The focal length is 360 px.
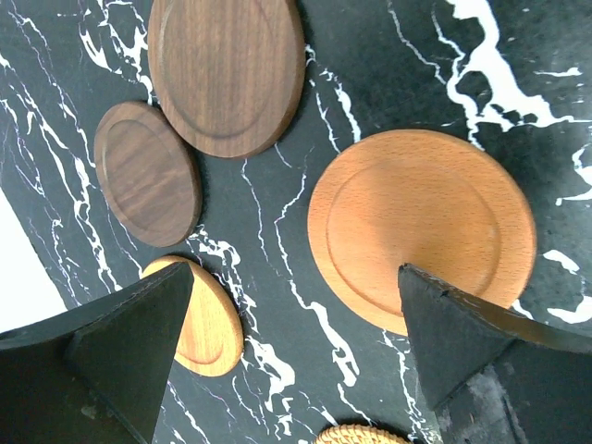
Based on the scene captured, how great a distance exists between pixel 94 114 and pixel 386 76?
0.19 metres

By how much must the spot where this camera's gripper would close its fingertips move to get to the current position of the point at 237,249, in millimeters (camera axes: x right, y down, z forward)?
(-32, -6, 57)

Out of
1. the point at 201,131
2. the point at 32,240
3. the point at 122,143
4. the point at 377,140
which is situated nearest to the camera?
the point at 377,140

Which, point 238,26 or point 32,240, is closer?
point 238,26

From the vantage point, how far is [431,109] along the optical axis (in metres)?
0.13

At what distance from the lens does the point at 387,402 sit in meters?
0.19

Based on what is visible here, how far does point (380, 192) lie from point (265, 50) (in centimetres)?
7.7

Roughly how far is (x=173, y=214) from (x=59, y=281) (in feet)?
0.68

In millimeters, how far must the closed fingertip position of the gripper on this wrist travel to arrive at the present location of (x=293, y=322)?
65

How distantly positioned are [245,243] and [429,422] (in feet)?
0.43

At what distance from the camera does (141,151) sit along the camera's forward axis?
0.21 m

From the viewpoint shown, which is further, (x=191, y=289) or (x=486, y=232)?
(x=191, y=289)

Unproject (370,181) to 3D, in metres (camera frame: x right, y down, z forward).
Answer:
(0.030, -0.018, 0.147)

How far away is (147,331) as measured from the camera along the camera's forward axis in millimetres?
108

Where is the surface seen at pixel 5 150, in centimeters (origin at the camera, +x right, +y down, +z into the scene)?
(-25.3, -6.5, 30.9)

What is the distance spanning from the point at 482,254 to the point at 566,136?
4.7cm

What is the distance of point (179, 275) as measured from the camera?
137 millimetres

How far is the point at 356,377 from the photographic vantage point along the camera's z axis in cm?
19.4

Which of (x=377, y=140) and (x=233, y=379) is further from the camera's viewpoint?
(x=233, y=379)

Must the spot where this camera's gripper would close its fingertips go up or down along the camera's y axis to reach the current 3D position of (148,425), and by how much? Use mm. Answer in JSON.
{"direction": "down", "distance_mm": 42}

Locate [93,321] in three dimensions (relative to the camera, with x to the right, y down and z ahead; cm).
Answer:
(-4.8, 2.3, 8.4)

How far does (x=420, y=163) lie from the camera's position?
0.13m

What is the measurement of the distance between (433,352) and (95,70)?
237 millimetres

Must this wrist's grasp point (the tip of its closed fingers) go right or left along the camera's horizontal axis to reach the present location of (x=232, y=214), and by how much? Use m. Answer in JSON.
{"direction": "left", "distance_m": 0.034}

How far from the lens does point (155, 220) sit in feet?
0.73

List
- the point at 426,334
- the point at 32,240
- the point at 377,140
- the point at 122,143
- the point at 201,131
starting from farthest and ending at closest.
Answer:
the point at 32,240
the point at 122,143
the point at 201,131
the point at 377,140
the point at 426,334

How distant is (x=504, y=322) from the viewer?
8.4cm
